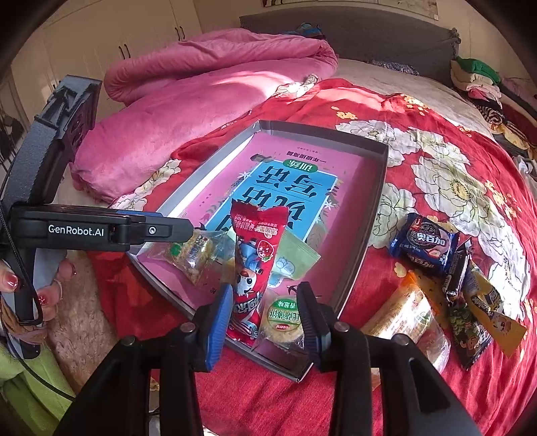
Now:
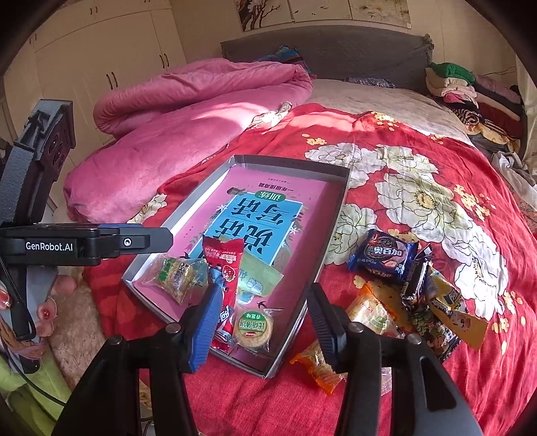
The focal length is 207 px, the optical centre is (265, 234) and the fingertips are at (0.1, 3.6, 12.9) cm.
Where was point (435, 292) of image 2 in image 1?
[476, 290]
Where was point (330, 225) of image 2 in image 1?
[370, 203]
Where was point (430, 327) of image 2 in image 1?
[467, 327]
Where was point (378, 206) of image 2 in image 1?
[415, 189]
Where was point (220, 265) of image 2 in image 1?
[255, 240]
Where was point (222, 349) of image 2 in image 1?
[245, 343]
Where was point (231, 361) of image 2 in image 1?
[254, 357]
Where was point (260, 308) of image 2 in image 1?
[291, 293]
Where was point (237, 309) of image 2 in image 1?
[266, 295]
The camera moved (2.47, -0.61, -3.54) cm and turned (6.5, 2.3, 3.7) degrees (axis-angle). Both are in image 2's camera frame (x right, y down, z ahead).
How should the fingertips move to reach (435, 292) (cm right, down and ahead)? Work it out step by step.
In image 1: (476, 290)
Lens distortion: too large to triangulate
Estimated depth ≈ 14.2 cm
Right of the camera ≈ 16.3 cm
Down from the camera ≈ 5.6 cm
From the fingertips = (right, down, depth) - fingertips = (16.3, 5.6, 14.2) - (0.1, 3.6, 12.9) = (16.2, 2.0, 1.3) cm
Would the fingertips close on that exact spot? no
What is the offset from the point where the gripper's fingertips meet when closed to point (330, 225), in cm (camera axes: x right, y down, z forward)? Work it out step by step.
In image 1: (370, 203)
Lens distortion: too large to triangulate
Estimated depth ≈ 25.3 cm
Right of the camera ≈ 8.2 cm
Down from the camera ≈ -1.2 cm
From the fingertips = (right, down, depth) - fingertips = (8.2, -1.2, 25.3) - (0.1, 3.6, 12.9) = (8.1, -4.8, 12.4) cm
Would the fingertips close on that exact spot? no
